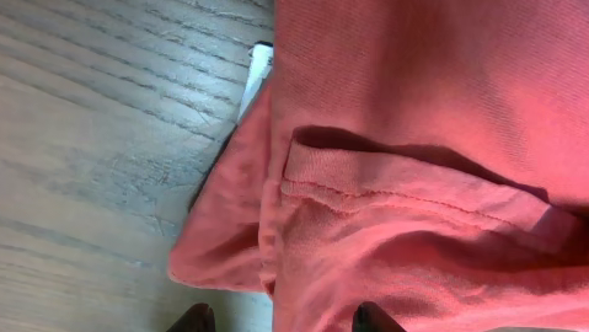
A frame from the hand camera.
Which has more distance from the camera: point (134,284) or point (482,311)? Point (134,284), it's more distant.
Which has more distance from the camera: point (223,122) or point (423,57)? Point (223,122), it's more distant.
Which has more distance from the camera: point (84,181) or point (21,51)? Point (84,181), it's more distant.
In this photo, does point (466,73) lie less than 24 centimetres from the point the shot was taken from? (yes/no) Yes
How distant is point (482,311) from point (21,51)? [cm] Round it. They're about 21 centimetres apart.
